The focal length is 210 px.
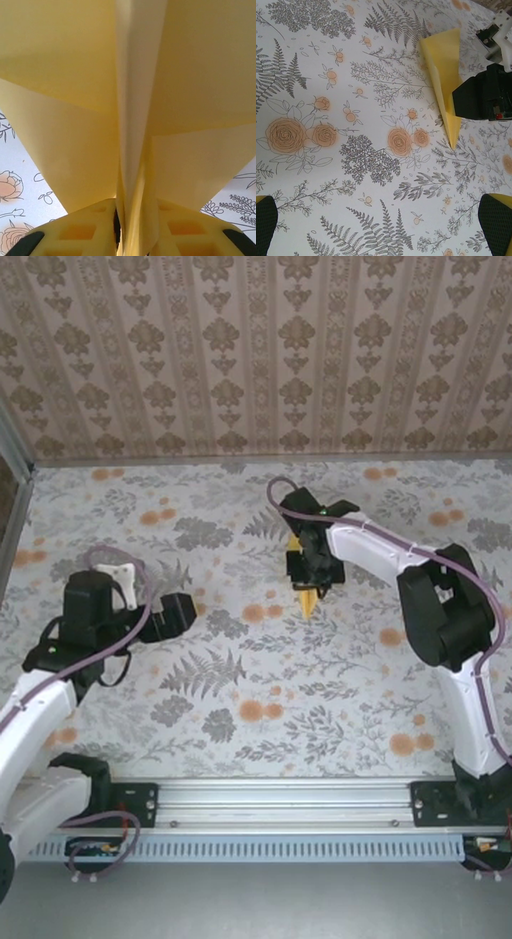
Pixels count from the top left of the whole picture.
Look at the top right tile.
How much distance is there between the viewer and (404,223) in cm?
25.6

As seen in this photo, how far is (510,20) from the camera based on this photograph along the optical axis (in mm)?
265

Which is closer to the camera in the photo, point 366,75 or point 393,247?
point 393,247

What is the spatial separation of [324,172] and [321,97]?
91 mm

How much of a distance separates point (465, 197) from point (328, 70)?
27.6 centimetres

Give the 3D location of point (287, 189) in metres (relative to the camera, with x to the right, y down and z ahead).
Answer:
(-0.095, 0.061, 0.199)

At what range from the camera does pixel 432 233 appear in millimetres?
272

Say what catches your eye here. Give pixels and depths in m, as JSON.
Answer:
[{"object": "plane", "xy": [443, 75], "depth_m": 0.356}]

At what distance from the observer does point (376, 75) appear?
0.309 metres

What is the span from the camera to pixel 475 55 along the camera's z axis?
1.614 feet

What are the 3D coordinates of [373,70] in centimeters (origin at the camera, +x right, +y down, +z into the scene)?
(-1.6, -8.5, 30.8)

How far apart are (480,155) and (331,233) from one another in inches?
11.47

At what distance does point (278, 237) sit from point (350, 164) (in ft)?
0.328

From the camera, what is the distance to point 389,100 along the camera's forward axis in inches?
12.05

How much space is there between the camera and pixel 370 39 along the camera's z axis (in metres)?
0.325

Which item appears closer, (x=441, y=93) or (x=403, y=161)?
(x=403, y=161)

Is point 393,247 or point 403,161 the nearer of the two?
point 393,247

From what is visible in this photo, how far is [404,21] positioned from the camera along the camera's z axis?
15.28 inches
